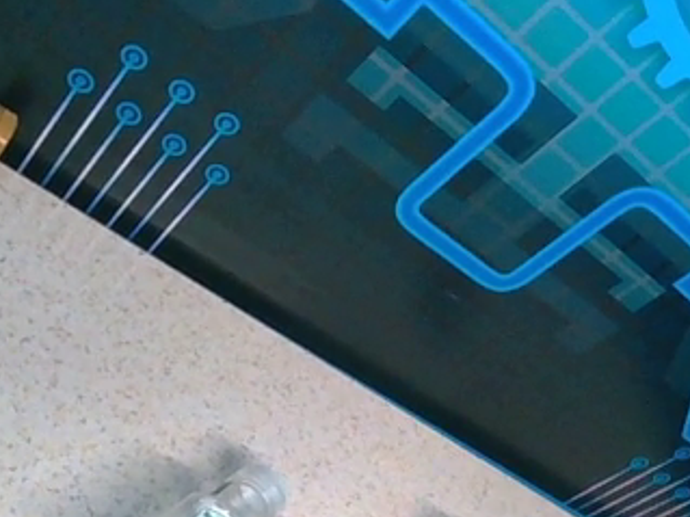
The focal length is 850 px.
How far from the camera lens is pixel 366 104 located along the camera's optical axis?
0.581 meters

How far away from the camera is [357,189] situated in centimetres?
62.5

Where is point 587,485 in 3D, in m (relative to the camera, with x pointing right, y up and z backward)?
(0.248, -0.232, -0.834)

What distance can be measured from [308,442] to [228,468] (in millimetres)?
85

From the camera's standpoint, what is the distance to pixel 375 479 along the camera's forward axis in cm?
67.1

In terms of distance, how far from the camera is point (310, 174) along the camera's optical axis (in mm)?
620

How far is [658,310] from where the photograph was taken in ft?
2.227

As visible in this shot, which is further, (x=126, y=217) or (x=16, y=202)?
(x=126, y=217)

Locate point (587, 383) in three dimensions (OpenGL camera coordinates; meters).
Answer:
(0.218, -0.113, -0.741)

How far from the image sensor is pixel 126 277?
0.625 meters

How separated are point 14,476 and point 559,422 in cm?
49.3

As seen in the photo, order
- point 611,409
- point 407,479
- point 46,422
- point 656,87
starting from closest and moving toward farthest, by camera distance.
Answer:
point 46,422, point 656,87, point 407,479, point 611,409

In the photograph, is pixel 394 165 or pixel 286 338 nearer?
pixel 394 165

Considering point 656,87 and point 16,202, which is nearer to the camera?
point 656,87

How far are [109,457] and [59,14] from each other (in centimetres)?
28.3

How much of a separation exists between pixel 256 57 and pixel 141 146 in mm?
112

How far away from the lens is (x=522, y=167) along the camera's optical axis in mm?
603

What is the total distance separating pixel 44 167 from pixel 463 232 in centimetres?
31.3

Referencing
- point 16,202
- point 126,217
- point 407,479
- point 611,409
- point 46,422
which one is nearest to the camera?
point 46,422

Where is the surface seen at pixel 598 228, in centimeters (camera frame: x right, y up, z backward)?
(19.1, 2.2, -63.1)

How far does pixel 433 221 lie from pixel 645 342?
0.222 meters

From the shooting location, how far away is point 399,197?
0.627m

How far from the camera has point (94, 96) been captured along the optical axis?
0.591 metres
